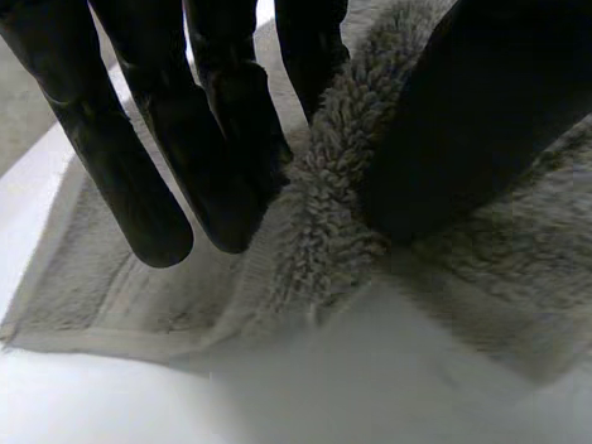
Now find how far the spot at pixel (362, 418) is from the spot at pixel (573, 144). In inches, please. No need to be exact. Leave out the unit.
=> 3
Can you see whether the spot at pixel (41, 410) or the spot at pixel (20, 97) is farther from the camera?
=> spot at pixel (20, 97)
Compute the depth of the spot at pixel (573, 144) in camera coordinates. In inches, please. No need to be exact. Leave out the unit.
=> 5
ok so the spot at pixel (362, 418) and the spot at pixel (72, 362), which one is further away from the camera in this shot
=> spot at pixel (72, 362)
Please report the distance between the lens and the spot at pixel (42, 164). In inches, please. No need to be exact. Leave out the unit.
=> 17
